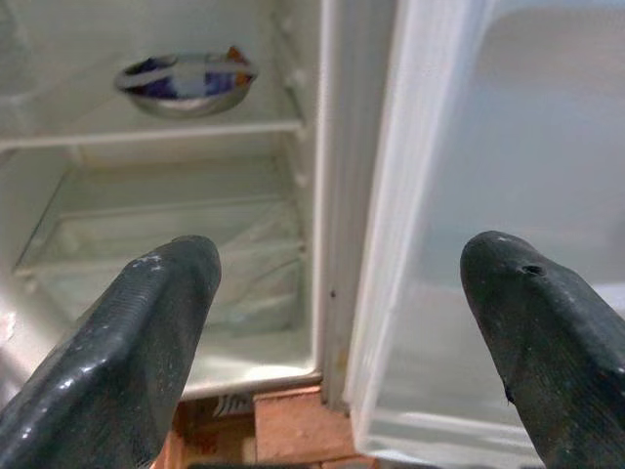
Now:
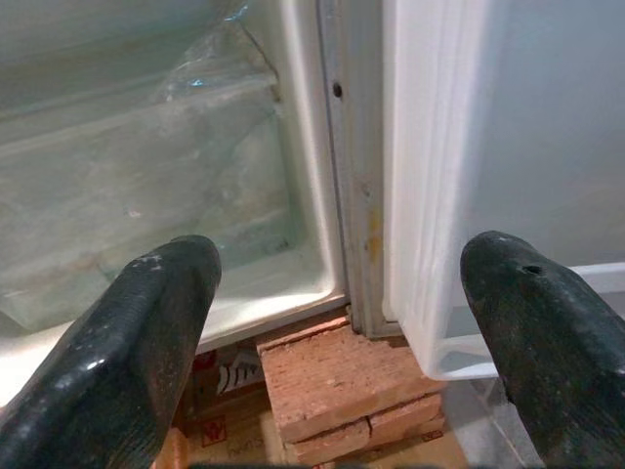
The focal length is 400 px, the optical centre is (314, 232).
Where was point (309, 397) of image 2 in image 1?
[282, 441]
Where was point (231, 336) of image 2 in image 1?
[239, 388]
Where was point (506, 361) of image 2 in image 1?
on the gripper
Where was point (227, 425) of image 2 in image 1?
[217, 442]
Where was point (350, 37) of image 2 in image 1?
[344, 278]
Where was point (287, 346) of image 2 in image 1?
[275, 400]
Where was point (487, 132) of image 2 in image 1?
[392, 360]
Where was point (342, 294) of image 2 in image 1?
[319, 373]
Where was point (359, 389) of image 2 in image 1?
[317, 442]
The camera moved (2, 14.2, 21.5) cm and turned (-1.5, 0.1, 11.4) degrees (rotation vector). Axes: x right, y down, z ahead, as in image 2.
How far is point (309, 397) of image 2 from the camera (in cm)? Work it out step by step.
In image 1: (282, 441)
Lens distortion: small
Without the rotation = (282, 441) rotated by (1.5, -0.1, -11.4) degrees = (322, 430)
Disparity in y = 430 - 397 = 33 px
Pixels from centre = 430 - 232 = 198 px
Depth = (focal length · move down - pixels from centre · move ahead) / disparity = (400 · 14.2 - 198 · 21.5) / 33 = (5680 - 4257) / 33 = 1423 / 33 = 43.1 cm
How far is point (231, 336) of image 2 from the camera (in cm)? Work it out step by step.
In image 1: (239, 388)
Lens distortion: small
Without the rotation = (239, 388) rotated by (1.5, -0.1, -11.4) degrees = (270, 388)
Disparity in y = 388 - 336 = 52 px
Pixels from centre = 388 - 232 = 156 px
Depth = (focal length · move down - pixels from centre · move ahead) / disparity = (400 · 14.2 - 156 · 21.5) / 52 = (5680 - 3354) / 52 = 2326 / 52 = 44.7 cm
